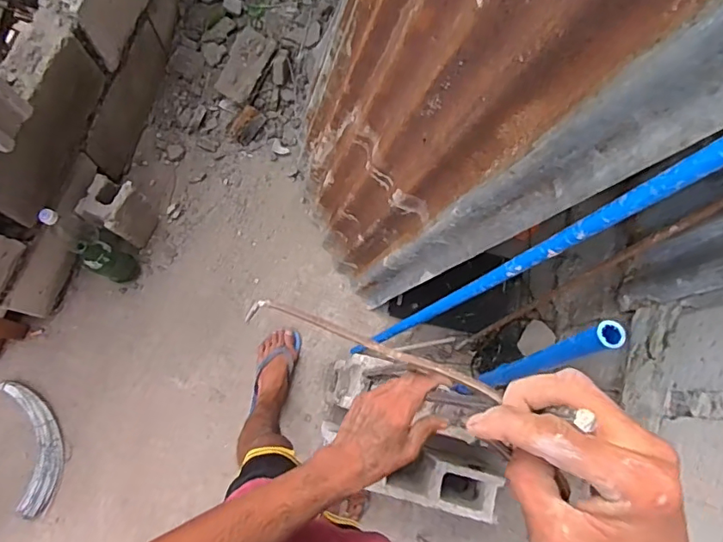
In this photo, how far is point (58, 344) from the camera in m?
1.328

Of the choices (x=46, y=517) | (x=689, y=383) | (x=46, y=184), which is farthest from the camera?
(x=46, y=517)

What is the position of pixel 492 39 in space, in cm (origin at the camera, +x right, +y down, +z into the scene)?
(13.6, -24.2, 52.6)

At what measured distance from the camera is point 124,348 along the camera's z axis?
4.401 ft

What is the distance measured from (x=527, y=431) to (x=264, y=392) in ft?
3.493

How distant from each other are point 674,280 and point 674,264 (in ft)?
0.100

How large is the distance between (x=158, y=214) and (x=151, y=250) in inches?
4.77

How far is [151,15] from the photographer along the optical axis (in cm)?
129.6

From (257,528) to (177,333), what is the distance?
999 mm

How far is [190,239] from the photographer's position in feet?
4.601

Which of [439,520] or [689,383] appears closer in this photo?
[689,383]

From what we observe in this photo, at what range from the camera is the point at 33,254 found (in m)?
1.166

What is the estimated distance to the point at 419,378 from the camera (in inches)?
20.73

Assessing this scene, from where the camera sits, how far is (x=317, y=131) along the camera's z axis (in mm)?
1188

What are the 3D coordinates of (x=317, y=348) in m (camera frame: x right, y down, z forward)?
(-0.119, 0.203, 1.343)

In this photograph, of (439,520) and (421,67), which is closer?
(421,67)

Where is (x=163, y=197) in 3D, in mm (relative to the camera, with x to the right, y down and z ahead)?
(-575, -214, 1437)

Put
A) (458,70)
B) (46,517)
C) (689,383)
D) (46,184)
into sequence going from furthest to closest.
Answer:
(46,517)
(46,184)
(689,383)
(458,70)

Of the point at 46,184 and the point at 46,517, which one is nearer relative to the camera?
the point at 46,184

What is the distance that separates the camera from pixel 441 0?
58.0 cm

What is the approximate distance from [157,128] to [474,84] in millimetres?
1164

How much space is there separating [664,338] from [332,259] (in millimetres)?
764

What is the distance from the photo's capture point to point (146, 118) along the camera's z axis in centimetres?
143.2
